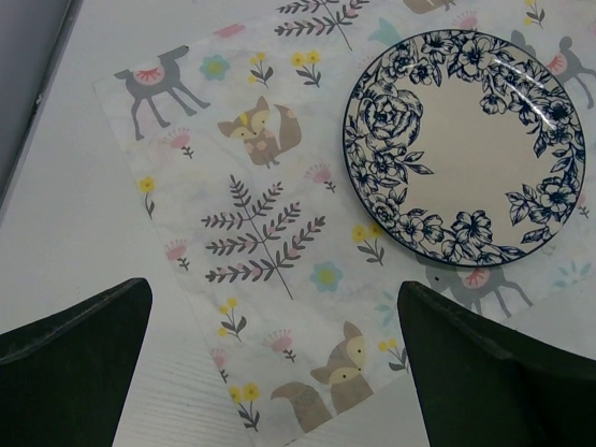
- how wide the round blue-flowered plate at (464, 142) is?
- 213 mm
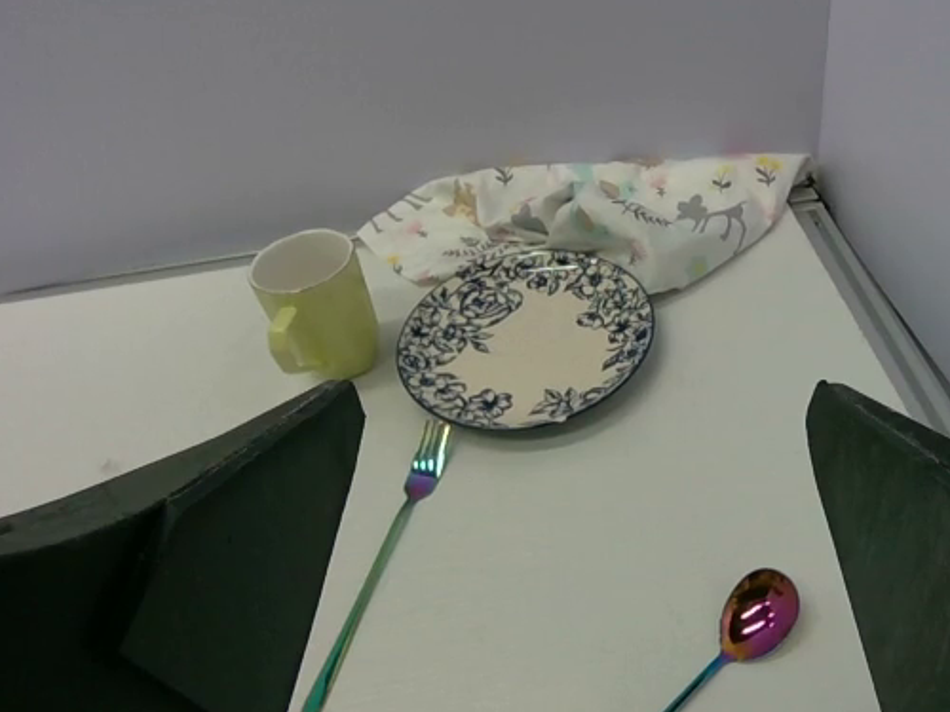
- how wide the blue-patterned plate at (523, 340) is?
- 212 mm
